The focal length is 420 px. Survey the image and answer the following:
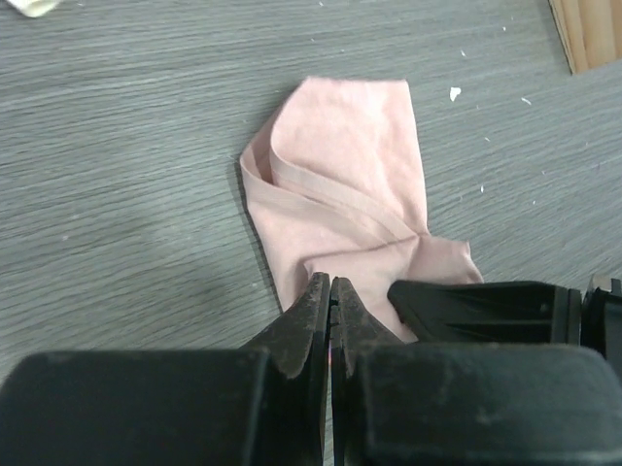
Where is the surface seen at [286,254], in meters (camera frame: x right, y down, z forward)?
(-0.012, 0.011, 0.203)

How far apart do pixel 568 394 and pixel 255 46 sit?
0.210 meters

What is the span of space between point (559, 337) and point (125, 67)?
0.209m

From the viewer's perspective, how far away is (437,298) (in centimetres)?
20.0

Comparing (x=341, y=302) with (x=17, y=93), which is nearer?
(x=341, y=302)

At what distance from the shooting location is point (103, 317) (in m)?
0.179

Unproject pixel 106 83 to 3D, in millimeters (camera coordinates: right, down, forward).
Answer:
(-86, -63, 181)

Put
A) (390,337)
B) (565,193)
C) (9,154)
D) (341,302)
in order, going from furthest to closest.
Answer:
(565,193) > (9,154) > (341,302) > (390,337)

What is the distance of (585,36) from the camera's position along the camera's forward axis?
11.10 inches

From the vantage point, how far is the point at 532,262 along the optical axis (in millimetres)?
281

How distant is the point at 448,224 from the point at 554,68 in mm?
154

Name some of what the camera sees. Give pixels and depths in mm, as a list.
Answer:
- pink underwear [342, 184]: 210 mm

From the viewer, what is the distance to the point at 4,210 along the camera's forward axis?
0.167m

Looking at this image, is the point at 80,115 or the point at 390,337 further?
the point at 80,115

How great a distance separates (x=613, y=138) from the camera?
32.1cm

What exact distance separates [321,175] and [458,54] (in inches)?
5.23

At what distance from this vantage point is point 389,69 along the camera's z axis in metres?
0.238

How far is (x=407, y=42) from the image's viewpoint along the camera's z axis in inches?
9.58
